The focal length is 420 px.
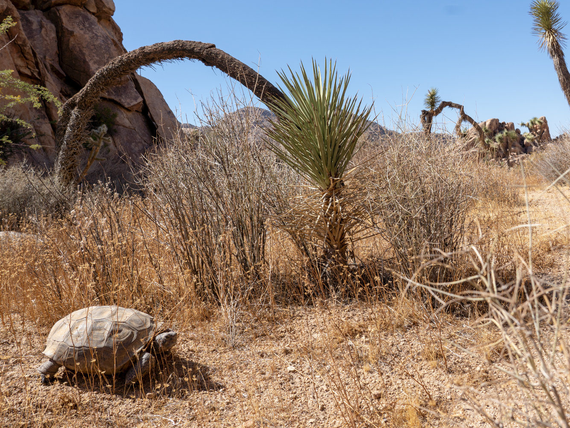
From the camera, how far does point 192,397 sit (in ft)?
8.44

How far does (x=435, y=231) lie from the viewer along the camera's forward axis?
3.49 m

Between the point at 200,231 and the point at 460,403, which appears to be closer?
the point at 460,403

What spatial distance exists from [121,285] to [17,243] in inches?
101

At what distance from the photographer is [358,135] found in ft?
12.5

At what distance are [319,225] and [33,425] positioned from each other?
2.53m

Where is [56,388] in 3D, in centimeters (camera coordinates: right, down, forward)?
(-143, 109, 261)

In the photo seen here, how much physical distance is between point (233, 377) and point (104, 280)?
1623 mm

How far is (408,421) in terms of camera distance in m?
2.14

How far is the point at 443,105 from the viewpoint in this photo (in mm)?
12126

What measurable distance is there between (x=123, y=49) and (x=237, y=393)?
2089cm

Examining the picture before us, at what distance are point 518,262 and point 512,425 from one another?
2050mm

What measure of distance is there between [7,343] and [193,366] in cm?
150

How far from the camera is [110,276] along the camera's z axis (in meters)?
3.76

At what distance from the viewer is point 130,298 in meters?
3.59

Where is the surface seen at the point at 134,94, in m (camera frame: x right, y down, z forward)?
(-6.54, -5.18, 18.13)

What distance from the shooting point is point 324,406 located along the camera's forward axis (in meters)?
2.41

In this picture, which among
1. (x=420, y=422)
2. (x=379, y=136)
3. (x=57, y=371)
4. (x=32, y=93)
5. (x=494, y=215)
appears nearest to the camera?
(x=420, y=422)

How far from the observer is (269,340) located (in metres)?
3.22

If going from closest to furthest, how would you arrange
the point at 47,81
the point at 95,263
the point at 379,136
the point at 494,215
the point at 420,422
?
the point at 420,422 < the point at 95,263 < the point at 379,136 < the point at 494,215 < the point at 47,81

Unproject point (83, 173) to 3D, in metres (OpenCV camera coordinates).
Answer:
(-5.38, -1.06, 11.12)

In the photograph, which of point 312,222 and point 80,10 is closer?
point 312,222

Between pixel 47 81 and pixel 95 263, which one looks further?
pixel 47 81
